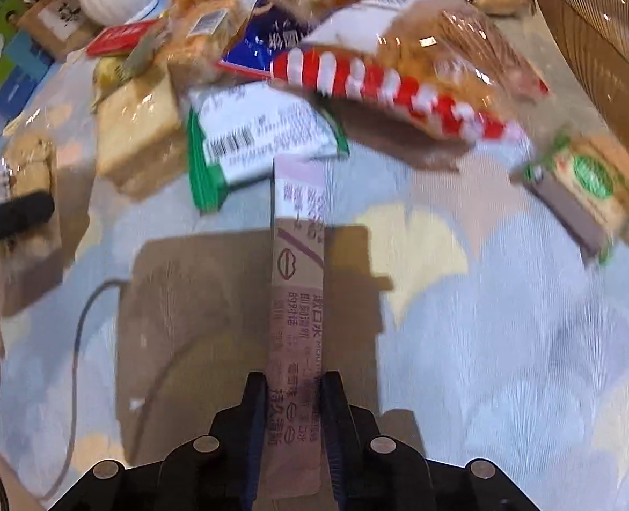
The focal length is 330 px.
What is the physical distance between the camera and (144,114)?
0.146 m

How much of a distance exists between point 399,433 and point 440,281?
2.44 inches

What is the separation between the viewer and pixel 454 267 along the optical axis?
127 mm

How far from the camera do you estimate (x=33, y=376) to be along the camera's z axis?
0.496 feet

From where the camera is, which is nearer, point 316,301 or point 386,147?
point 316,301

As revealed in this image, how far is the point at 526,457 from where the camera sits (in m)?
0.094

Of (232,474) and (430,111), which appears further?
(430,111)

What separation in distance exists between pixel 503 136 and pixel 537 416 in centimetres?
10.9

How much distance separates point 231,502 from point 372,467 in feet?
0.116

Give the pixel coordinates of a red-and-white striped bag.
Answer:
[399, 83]

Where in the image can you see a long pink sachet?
(297,272)

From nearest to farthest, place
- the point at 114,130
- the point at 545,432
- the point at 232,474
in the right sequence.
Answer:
the point at 232,474, the point at 545,432, the point at 114,130

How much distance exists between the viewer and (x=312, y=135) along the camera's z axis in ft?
0.459

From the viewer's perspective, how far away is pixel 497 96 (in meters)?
0.106

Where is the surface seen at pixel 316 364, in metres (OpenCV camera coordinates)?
(0.001, 0.040, 0.117)

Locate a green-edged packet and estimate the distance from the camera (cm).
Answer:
(254, 143), 14.2 cm

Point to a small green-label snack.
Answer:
[582, 180]

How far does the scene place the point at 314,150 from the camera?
0.141 metres

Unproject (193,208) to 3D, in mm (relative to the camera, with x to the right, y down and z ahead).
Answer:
(-62, -25, 161)

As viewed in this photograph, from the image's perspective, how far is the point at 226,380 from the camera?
12.9cm

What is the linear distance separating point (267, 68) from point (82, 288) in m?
0.168
